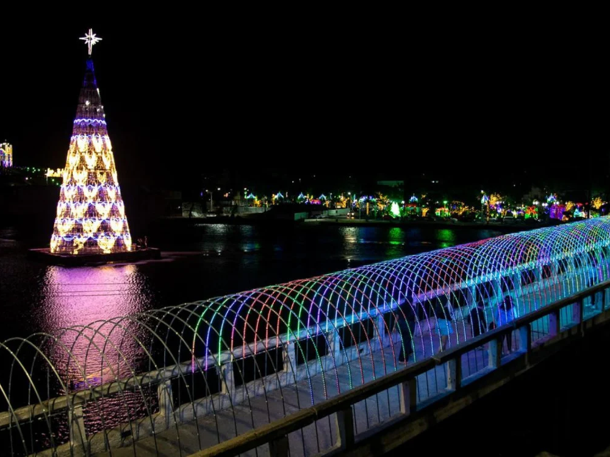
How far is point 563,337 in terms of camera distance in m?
10.5

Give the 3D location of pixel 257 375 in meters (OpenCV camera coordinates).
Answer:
(-0.98, 3.00, 10.73)

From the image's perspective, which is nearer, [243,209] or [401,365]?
[401,365]

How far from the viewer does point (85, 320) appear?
1465 centimetres

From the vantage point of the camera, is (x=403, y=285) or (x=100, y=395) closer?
(x=100, y=395)

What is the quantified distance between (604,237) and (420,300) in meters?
12.4

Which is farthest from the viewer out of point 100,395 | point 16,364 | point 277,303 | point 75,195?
point 75,195

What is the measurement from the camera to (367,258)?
28040 mm

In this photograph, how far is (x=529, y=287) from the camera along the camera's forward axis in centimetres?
1447

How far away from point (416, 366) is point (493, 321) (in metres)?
4.09

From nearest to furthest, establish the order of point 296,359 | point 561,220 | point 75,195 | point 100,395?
point 100,395 → point 296,359 → point 75,195 → point 561,220

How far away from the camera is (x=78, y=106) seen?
2525 cm

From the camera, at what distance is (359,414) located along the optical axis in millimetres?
7294

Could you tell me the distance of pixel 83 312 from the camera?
15688mm

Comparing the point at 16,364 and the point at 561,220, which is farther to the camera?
the point at 561,220

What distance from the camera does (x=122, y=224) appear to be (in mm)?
27262

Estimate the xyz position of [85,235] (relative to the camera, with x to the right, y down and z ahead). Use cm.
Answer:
(-1108, 36, 2653)

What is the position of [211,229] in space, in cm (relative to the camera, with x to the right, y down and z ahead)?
(-901, 9, 5059)

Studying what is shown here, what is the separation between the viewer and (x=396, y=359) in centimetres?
960

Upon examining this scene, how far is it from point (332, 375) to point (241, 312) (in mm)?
7652

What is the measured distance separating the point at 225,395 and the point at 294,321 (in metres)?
7.22

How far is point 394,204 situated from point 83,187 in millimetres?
49383

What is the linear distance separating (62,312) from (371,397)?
1133 cm
